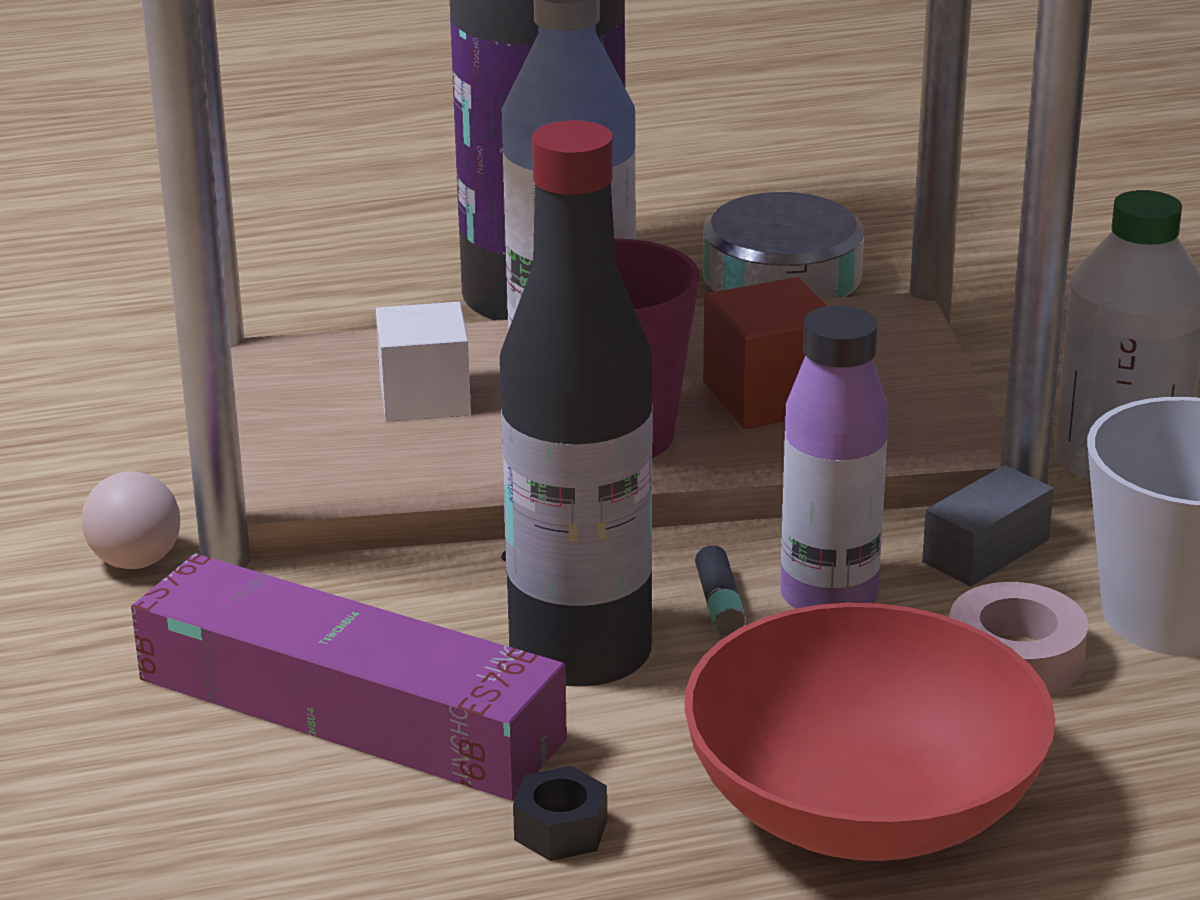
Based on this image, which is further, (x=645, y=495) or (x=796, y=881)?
(x=645, y=495)

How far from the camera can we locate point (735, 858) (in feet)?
3.096

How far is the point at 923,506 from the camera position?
1157 mm

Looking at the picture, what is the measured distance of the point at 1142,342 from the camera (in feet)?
3.715

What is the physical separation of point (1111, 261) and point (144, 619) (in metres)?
0.454

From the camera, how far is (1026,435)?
1.133 meters

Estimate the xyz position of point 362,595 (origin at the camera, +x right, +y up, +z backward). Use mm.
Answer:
(-103, -63, -1099)

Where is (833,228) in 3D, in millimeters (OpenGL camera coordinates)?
(123, 116, -1332)

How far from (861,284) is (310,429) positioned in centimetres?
33.0

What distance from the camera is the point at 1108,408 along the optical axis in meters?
1.153

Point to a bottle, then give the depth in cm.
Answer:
[834,464], 104.2 cm

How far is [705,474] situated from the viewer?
3.773 ft

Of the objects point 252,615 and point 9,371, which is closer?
point 252,615

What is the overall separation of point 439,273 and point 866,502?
0.389 m

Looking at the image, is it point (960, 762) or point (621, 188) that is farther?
point (621, 188)

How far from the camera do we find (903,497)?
1154 millimetres

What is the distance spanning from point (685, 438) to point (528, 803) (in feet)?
0.912

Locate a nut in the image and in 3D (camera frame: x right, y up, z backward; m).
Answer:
(560, 813), at (-0.015, -0.135, -0.940)

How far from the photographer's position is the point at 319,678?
0.993 m
